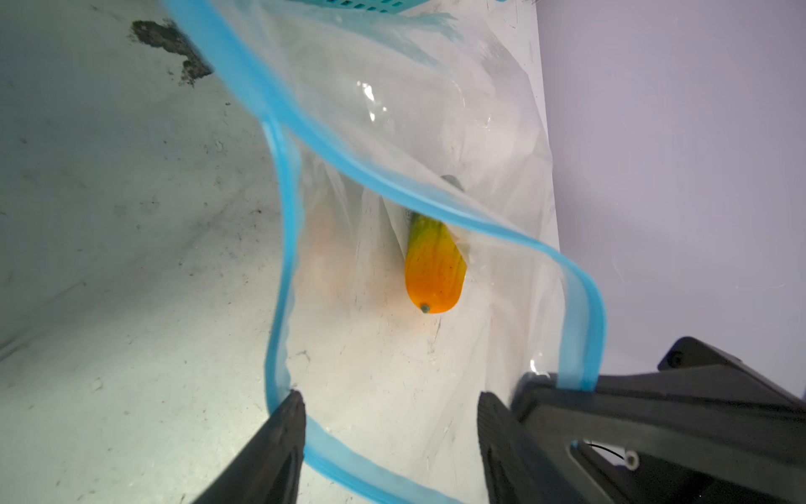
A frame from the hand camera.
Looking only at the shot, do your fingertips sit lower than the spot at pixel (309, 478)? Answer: No.
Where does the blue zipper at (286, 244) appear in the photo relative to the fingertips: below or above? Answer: Above.
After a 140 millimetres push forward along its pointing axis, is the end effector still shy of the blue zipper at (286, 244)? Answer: No.
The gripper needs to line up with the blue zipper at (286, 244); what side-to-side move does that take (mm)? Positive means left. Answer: 64
